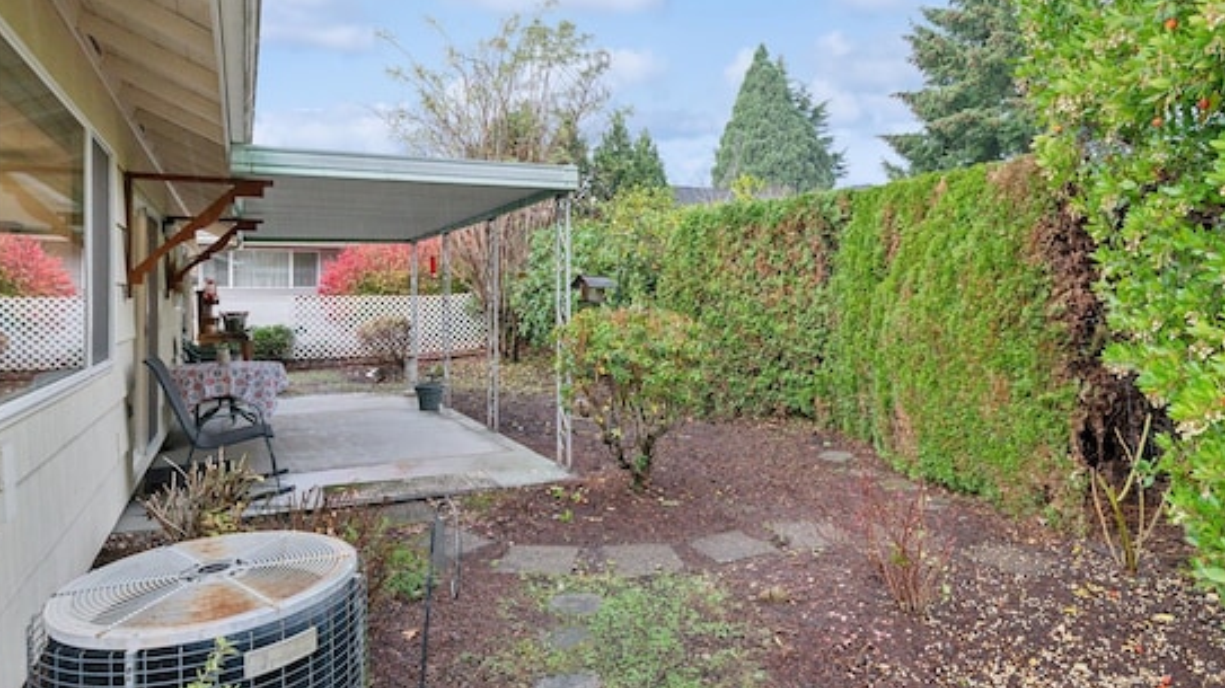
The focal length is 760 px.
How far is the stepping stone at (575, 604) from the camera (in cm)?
357.0
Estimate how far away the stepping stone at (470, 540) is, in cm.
438.9
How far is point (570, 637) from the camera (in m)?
3.217
